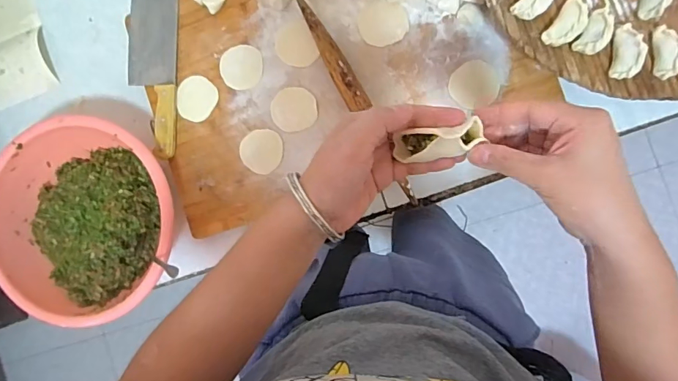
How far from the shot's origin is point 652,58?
487 millimetres

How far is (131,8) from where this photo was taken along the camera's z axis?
26.70 inches

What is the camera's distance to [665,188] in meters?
1.268

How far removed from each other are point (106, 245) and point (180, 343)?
15.47 inches

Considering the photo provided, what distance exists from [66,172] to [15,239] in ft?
0.425

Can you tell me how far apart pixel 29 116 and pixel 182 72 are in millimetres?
290

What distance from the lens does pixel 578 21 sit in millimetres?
486

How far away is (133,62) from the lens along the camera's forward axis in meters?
0.668

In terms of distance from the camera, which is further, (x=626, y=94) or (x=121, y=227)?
(x=121, y=227)

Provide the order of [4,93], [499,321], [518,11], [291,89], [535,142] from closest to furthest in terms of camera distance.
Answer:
[535,142], [499,321], [518,11], [291,89], [4,93]

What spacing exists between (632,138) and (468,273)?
1039mm

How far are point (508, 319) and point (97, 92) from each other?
0.695m

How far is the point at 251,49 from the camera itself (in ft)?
2.131

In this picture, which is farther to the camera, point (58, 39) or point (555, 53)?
point (58, 39)

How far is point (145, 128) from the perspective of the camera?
723 millimetres

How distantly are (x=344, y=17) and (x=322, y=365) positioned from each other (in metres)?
0.486

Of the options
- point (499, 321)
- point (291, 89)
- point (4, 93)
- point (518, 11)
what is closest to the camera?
point (499, 321)

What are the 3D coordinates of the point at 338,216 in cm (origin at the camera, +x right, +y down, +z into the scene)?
(0.0, 1.9, 31.9)

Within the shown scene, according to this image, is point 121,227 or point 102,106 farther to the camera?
point 102,106

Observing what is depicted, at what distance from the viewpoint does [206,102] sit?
65.5cm

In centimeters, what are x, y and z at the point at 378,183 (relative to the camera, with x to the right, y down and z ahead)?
(3.1, -0.5, 34.9)

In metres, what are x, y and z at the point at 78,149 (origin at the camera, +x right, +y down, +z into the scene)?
(-0.421, -0.066, 0.699)

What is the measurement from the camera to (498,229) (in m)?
1.309
